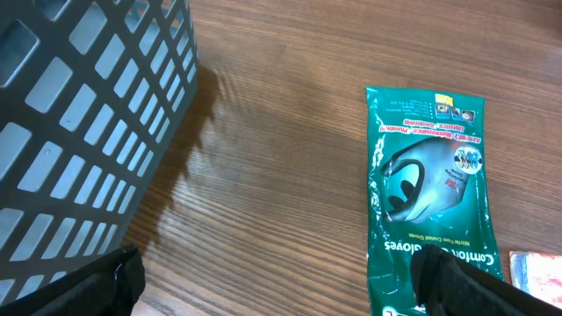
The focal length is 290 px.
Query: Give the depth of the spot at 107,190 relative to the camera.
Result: It's roughly 21.6 centimeters from the lens.
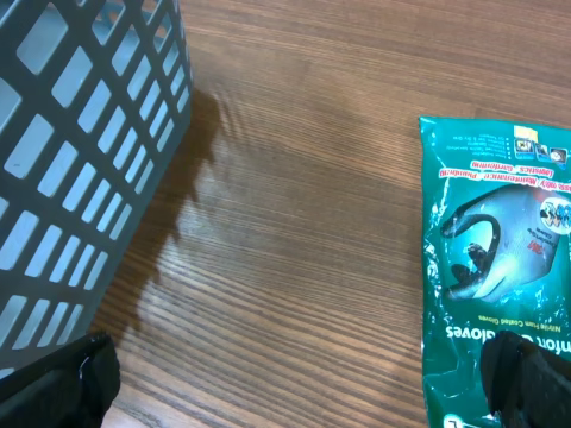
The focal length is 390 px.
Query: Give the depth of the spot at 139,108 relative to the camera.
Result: It's roughly 24.1 centimeters from the lens.
